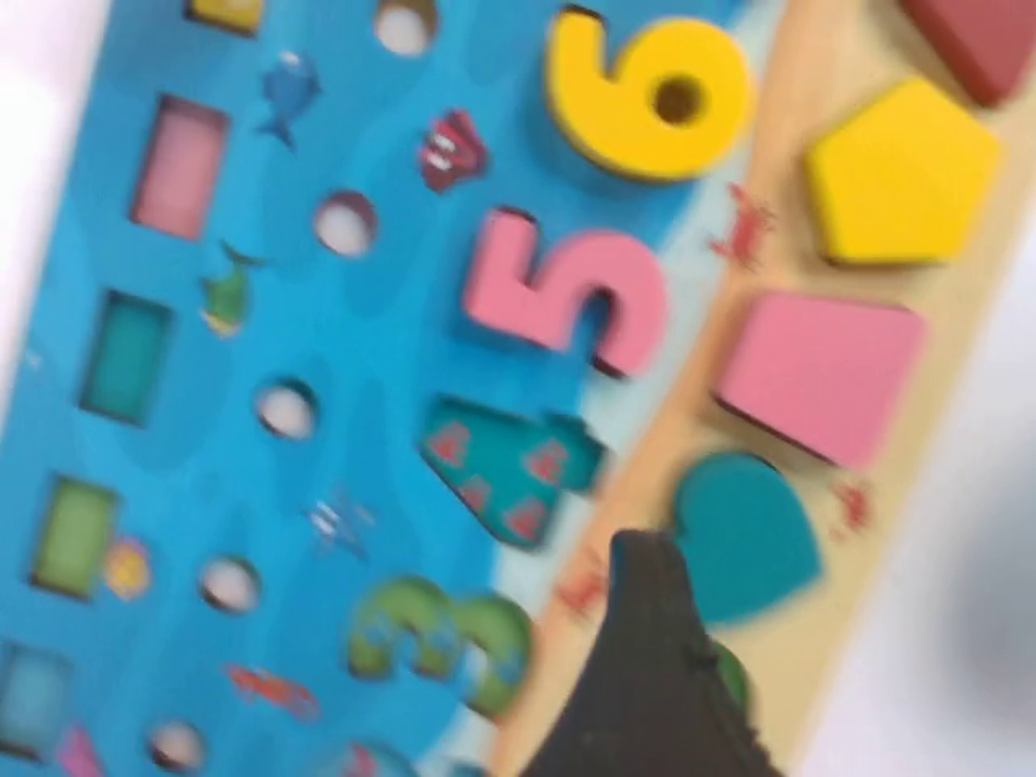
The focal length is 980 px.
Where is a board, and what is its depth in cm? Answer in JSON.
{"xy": [245, 407], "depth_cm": 19.1}
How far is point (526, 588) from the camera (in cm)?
19.9
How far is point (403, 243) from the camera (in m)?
0.185
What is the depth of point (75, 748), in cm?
20.5
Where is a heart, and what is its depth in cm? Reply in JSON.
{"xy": [745, 531], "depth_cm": 19.2}
